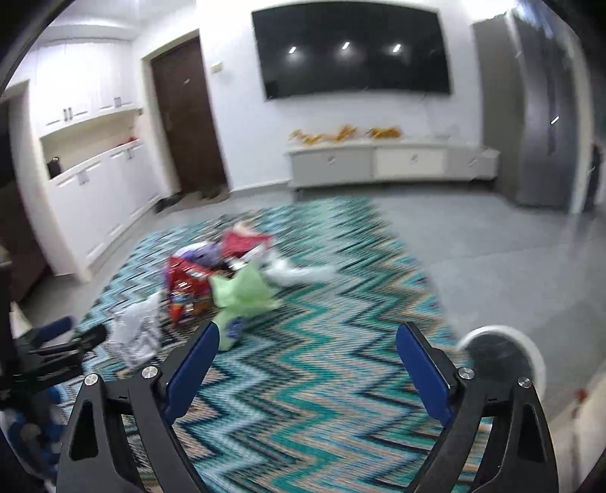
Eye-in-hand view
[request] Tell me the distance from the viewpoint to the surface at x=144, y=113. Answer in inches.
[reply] 72 inches
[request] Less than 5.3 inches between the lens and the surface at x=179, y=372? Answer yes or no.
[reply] Yes
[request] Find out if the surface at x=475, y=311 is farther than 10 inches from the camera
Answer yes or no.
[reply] Yes
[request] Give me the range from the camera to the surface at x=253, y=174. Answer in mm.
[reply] 1959 millimeters
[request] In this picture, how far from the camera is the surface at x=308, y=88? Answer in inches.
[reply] 57 inches
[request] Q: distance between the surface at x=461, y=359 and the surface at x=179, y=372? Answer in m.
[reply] 0.23 meters
